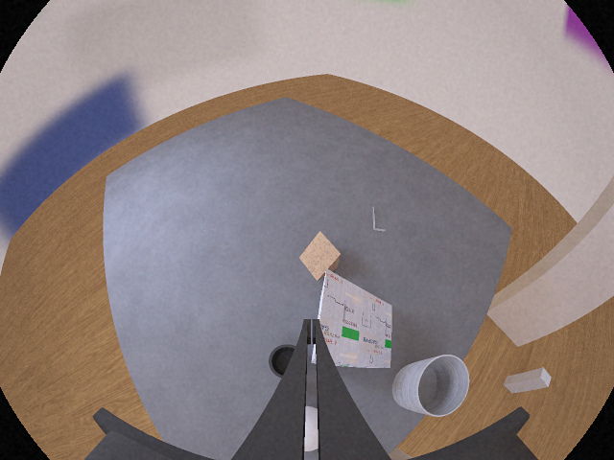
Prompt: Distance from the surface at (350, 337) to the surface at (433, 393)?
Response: 0.159 meters.

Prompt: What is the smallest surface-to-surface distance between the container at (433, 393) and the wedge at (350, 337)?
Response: 0.013 meters.

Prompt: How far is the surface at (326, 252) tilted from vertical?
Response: 42 deg.

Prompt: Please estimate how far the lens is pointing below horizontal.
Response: 52 deg.

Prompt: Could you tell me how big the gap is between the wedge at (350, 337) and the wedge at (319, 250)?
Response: 0.028 meters.

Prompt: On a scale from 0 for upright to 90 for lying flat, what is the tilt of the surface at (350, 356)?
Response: 49 deg.

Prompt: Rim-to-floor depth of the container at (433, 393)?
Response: 0.066 meters.

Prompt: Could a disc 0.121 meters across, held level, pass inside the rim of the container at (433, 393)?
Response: No.

